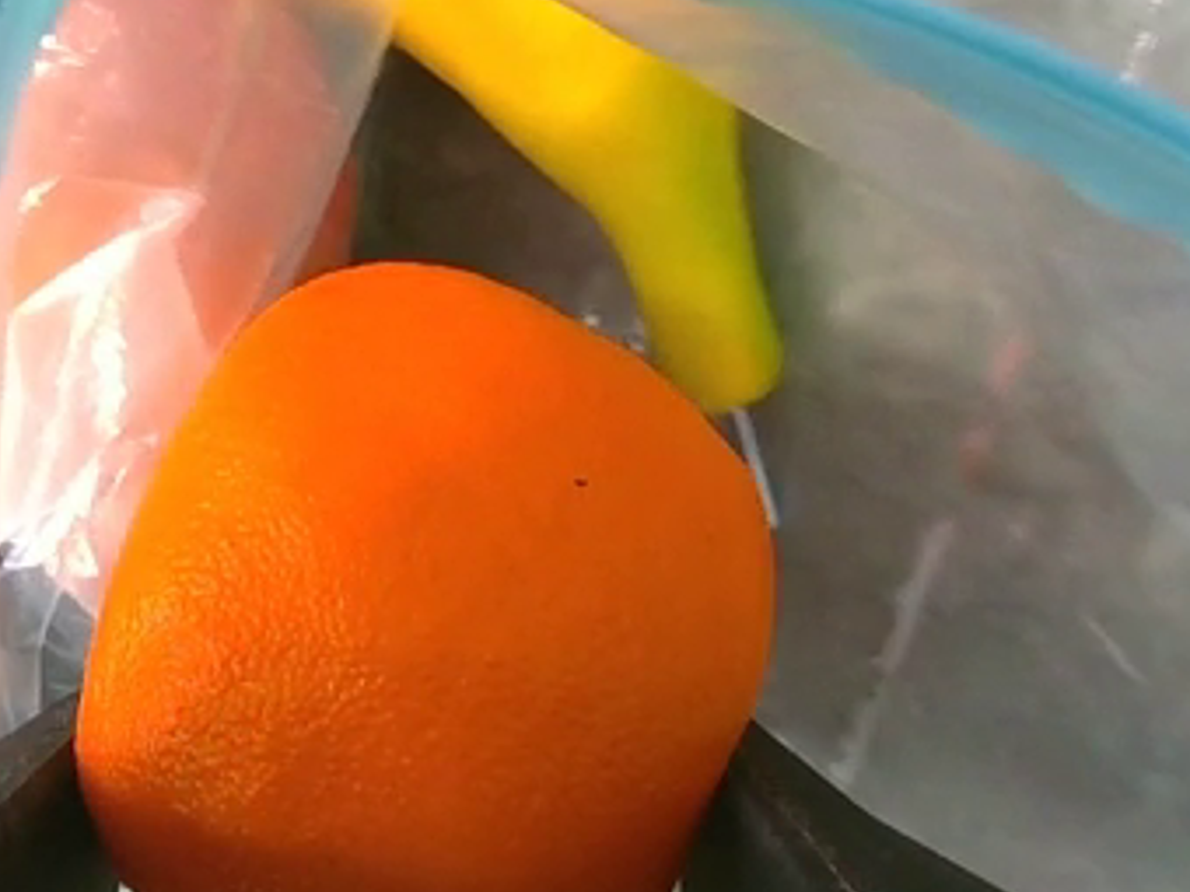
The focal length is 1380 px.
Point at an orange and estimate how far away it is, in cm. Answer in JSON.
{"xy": [432, 638], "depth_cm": 11.1}
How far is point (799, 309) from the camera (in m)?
0.164
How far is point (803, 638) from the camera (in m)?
0.175
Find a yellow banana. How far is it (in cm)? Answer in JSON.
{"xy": [642, 145], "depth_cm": 15.1}
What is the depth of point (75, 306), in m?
0.160
